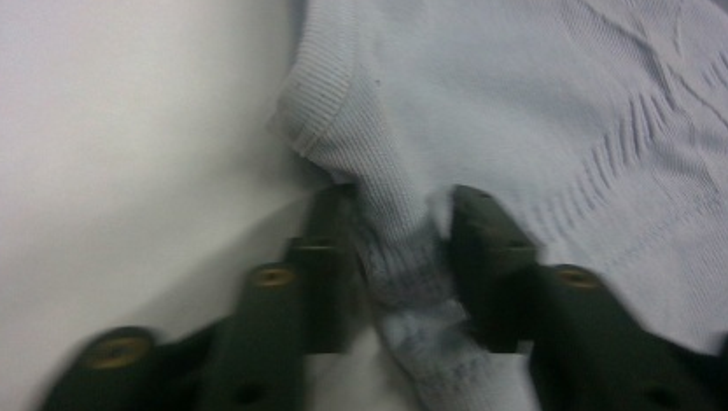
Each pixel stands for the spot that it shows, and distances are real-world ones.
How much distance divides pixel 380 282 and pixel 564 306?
49mm

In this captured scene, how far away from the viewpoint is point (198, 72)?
0.428 ft

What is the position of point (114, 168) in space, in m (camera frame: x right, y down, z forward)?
(-0.072, -0.011, 0.110)

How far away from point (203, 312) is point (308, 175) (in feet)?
0.154

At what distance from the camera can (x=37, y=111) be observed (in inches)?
4.34

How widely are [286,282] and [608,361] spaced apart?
0.168 ft

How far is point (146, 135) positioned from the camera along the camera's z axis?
0.116 m

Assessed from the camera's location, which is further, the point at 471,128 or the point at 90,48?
the point at 471,128

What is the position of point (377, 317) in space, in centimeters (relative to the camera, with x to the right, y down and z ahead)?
(0.4, 3.2, 10.8)

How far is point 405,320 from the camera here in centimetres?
10.3

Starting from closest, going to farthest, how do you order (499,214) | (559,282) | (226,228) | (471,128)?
(559,282) → (499,214) → (226,228) → (471,128)

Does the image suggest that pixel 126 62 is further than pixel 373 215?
Yes

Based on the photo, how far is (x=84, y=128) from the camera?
0.112 metres

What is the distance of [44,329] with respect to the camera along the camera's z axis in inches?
3.56

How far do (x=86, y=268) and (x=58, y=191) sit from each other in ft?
0.078

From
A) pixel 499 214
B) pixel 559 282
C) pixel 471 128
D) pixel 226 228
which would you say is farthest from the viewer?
pixel 471 128

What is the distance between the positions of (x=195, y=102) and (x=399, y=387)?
0.358 feet

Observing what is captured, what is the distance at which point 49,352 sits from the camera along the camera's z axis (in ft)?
0.292

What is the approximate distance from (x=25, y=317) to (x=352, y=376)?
81 millimetres

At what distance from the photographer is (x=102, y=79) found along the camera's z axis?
12.0 cm

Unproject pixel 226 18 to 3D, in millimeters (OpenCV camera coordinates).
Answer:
(-52, -71, 143)

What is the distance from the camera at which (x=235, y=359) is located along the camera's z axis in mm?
54
